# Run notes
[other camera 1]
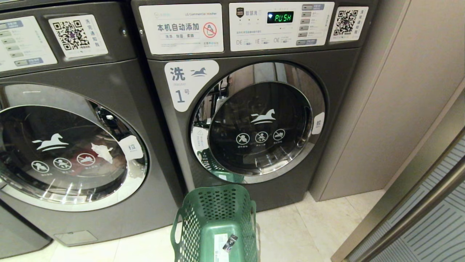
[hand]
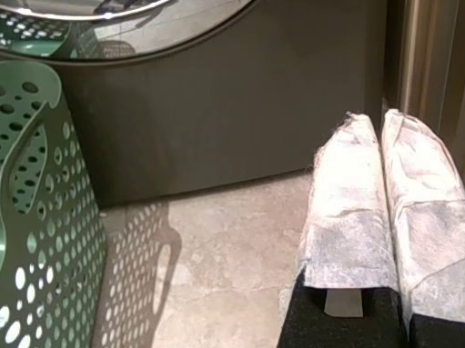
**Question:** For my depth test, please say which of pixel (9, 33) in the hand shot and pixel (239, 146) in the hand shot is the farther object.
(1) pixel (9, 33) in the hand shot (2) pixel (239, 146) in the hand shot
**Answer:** 2

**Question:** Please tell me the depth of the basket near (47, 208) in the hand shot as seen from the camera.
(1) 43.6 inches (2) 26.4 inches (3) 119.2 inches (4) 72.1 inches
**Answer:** 2

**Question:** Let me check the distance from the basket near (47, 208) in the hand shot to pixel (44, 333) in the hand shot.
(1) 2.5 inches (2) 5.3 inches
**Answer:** 2

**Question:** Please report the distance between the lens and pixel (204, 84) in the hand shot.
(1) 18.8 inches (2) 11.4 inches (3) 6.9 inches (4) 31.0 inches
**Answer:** 4

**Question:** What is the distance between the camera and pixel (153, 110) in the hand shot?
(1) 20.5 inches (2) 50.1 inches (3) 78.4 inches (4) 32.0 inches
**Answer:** 4

